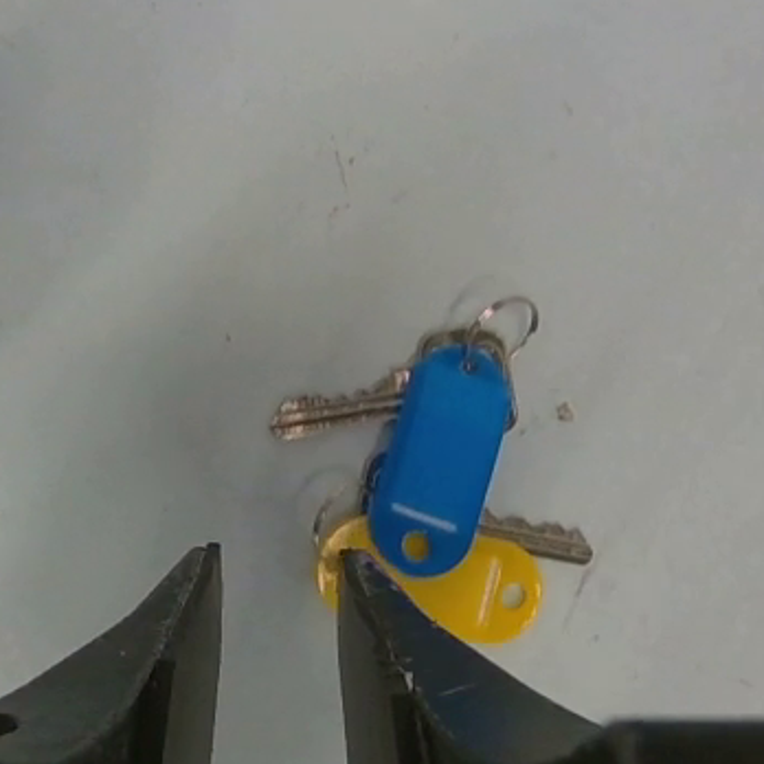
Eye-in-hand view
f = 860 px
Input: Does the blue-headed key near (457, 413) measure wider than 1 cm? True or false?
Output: True.
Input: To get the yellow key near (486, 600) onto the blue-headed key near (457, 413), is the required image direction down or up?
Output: Up.
